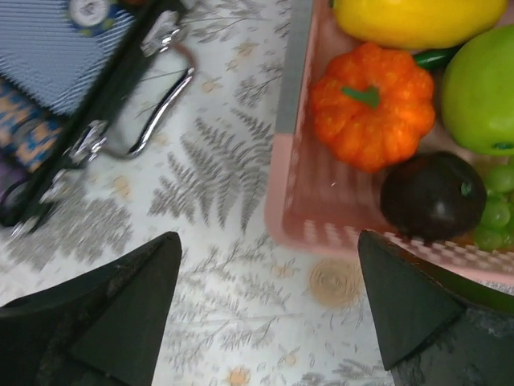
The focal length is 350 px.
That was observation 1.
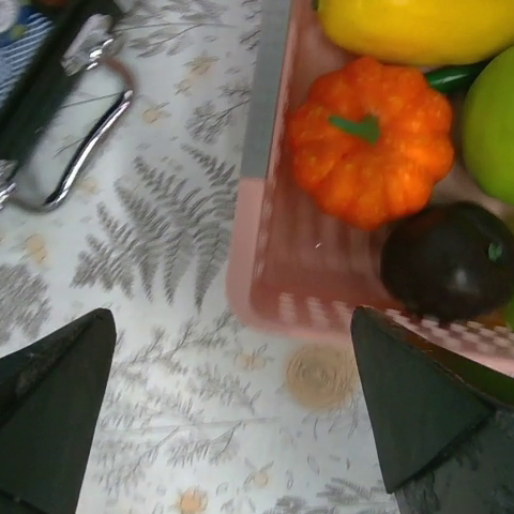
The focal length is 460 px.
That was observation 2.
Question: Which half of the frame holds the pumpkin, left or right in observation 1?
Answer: right

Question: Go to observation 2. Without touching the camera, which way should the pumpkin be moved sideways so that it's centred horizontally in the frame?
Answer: left

